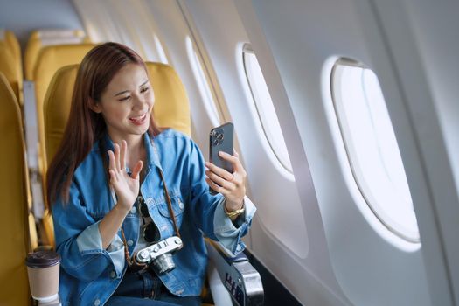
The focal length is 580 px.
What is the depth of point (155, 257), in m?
2.275
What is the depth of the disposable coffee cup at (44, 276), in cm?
194.5
